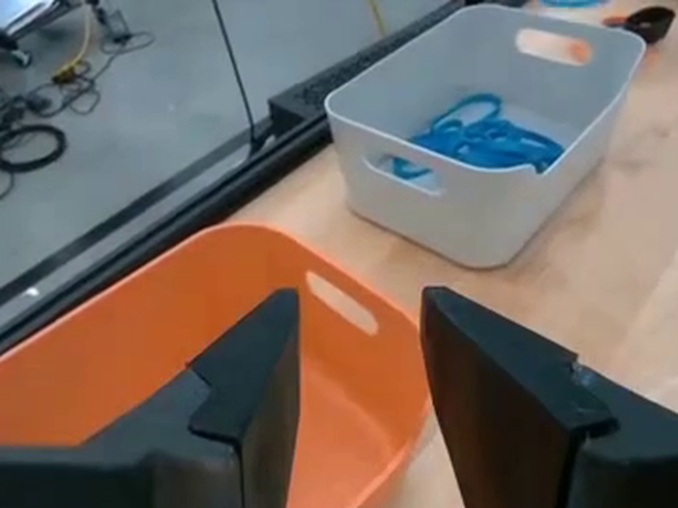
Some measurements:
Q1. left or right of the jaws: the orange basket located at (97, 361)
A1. Left

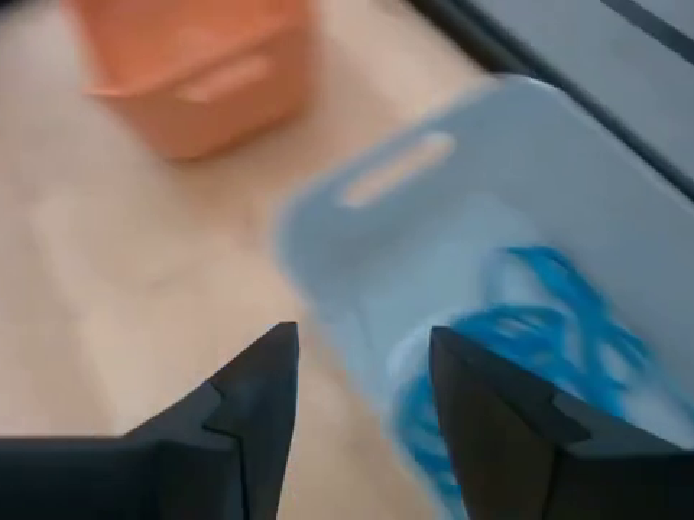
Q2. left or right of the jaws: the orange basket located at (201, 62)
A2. Left

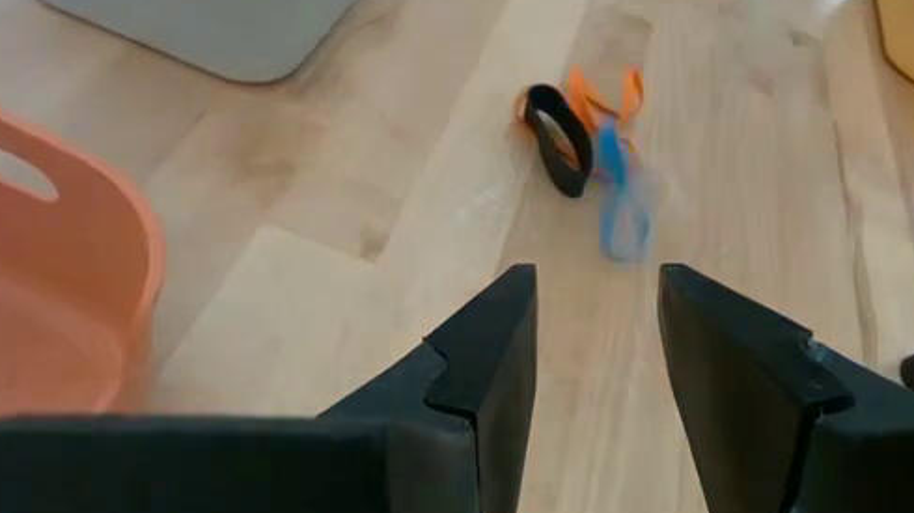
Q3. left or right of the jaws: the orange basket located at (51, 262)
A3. Left

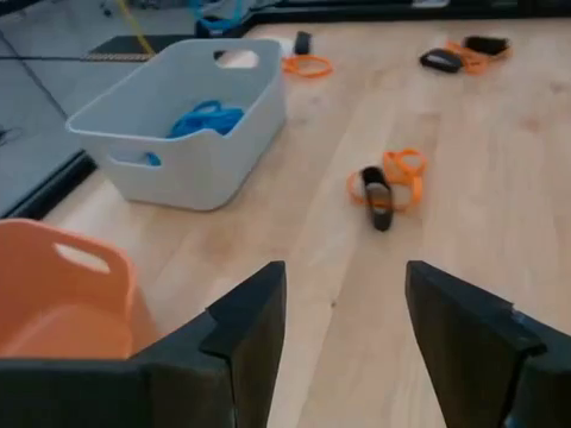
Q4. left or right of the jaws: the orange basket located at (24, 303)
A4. Left

